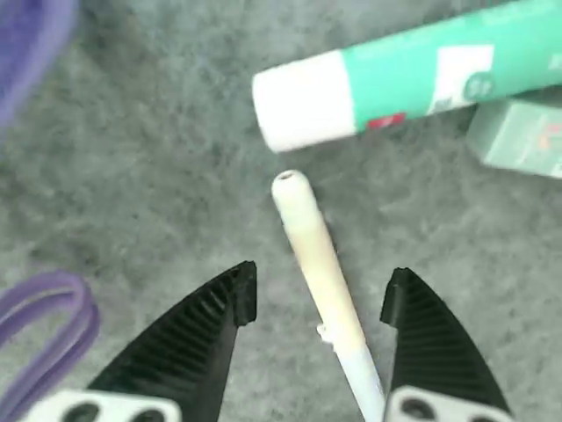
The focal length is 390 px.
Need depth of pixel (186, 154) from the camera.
About 117 millimeters from the camera.

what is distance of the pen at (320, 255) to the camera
126 millimeters or so.

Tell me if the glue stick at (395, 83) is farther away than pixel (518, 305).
no

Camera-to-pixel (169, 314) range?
Somewhere near 102 millimeters.

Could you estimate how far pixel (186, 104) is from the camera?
Roughly 109 millimeters.

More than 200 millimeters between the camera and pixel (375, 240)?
no

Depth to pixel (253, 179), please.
The depth is 120 millimeters.

